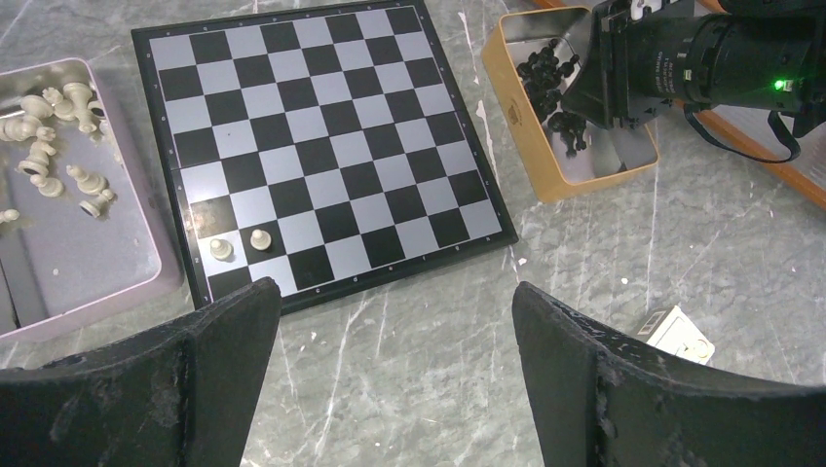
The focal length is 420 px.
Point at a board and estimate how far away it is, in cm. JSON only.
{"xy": [321, 146], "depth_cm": 37.9}
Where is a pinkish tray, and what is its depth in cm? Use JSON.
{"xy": [78, 243], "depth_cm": 33.1}
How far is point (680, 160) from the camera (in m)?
0.483
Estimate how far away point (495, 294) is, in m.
0.394
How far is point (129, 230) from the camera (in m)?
0.341
